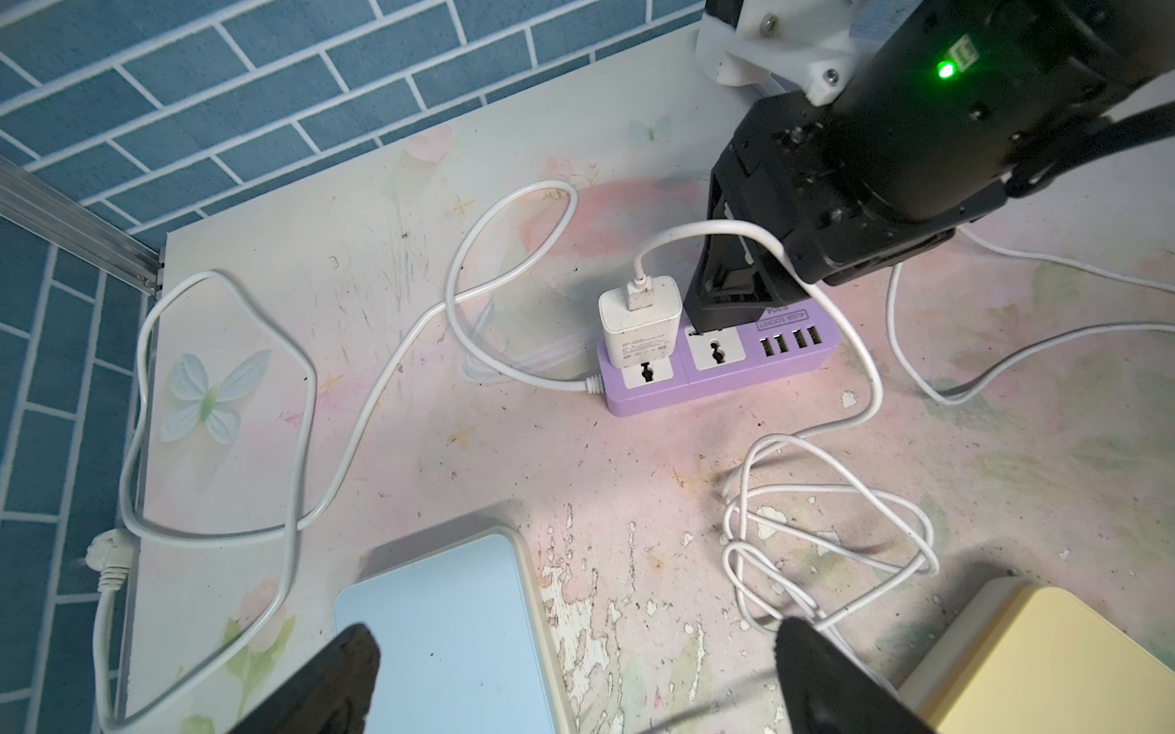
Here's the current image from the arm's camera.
> Hey, the place where the power strip at 718,381 is: how would the white charger at 636,336 have to move to get there, in the camera's left/right, up/down and forward/back? In m, please. Roughly is fine. Count right and up and forward as positive.
[0.06, -0.02, 0.04]
> Is the white charger less than 0.06 m wide?
Yes.
